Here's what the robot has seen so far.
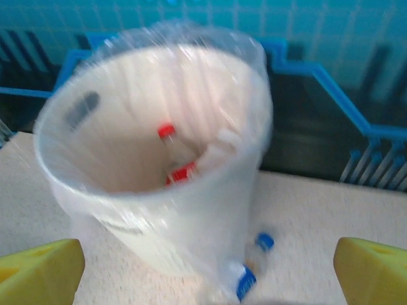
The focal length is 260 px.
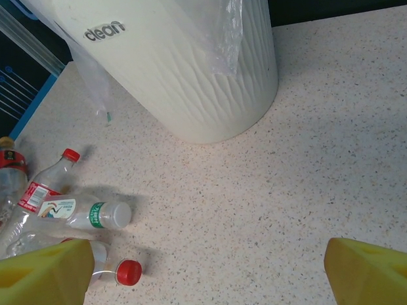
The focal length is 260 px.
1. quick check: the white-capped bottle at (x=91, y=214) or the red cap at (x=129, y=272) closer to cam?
The red cap is in front.
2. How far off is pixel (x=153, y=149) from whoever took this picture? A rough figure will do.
About 468mm from the camera.
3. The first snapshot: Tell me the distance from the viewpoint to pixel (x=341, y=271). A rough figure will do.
It's 89mm away.
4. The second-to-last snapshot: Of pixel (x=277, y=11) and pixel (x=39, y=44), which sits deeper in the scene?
I think pixel (x=39, y=44).
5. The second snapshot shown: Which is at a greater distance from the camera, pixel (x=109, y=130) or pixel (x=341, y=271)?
My answer is pixel (x=109, y=130).
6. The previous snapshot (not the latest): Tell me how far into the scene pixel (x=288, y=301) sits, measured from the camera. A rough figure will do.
I'd estimate 405mm.
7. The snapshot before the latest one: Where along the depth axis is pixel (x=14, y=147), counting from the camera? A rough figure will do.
Roughly 704mm.
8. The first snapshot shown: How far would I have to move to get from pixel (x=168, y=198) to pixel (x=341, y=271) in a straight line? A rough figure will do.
About 137mm, straight-line.
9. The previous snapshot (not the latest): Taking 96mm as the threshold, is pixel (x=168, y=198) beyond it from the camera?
Yes
